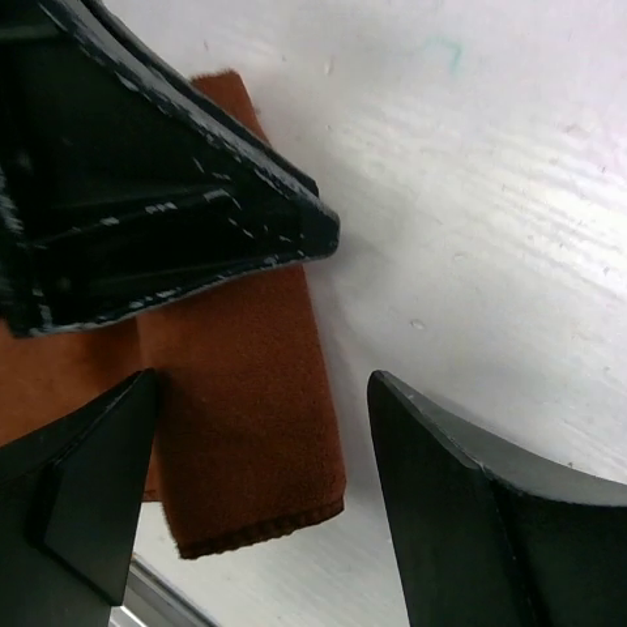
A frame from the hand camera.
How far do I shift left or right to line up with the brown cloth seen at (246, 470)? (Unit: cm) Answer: Left: 0.4 cm
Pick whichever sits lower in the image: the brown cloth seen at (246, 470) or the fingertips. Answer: The brown cloth seen at (246, 470)
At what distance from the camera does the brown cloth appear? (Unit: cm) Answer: 14.8 cm
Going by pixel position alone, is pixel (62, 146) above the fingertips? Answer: Yes
